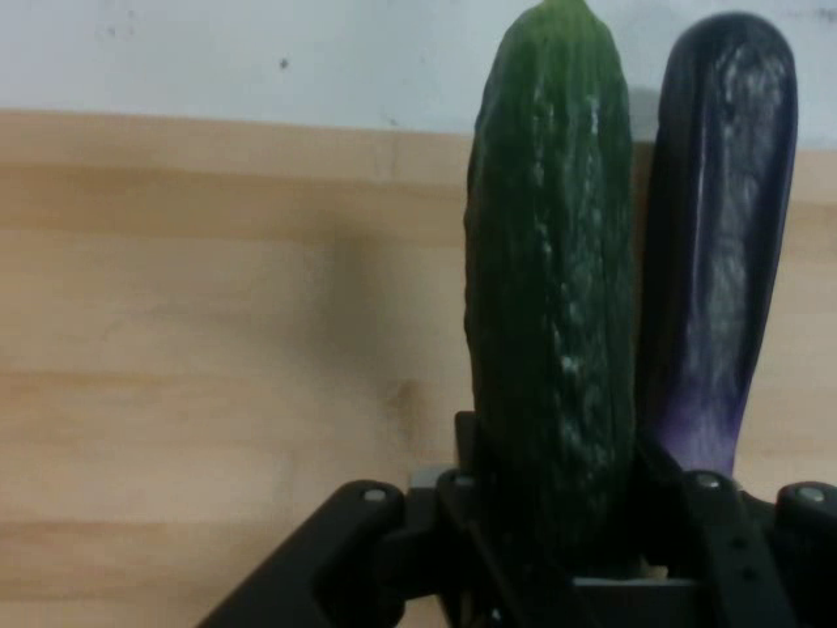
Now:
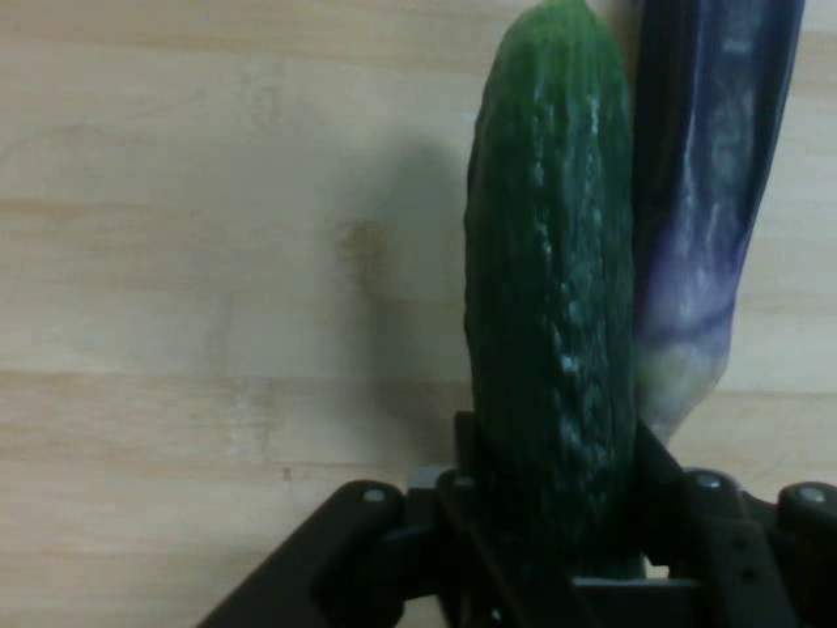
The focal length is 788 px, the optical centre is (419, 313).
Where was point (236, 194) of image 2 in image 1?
[298, 361]
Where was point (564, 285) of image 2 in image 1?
moved
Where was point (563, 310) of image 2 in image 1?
moved
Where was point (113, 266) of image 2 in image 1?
[195, 427]
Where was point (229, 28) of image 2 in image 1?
[291, 218]
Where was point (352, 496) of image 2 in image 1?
on the gripper
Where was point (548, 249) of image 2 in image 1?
moved
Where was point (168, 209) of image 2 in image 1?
[241, 377]
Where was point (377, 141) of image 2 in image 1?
[418, 311]
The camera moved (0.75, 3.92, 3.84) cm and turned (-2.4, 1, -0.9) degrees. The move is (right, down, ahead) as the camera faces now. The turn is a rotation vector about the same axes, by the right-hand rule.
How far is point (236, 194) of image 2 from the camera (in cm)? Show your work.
Match in image 1: (298, 361)
Lens distortion: small
Without the rotation = (298, 361) rotated by (2.4, -1, 0.9) degrees = (284, 326)
Parallax in y = 326 - 194 = 132 px
Pixels from centre = 326 - 313 = 13 px
Depth = (focal length * move down - pixels from centre * move ahead) / parallax = (788 * 3.92 - 13 * 3.84) / 132 = (3088.96 - 49.92) / 132 = 3039.04 / 132 = 23.0 cm
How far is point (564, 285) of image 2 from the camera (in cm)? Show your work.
Match in image 1: it moved, so can't triangulate
Estimated depth: about 14.0 cm
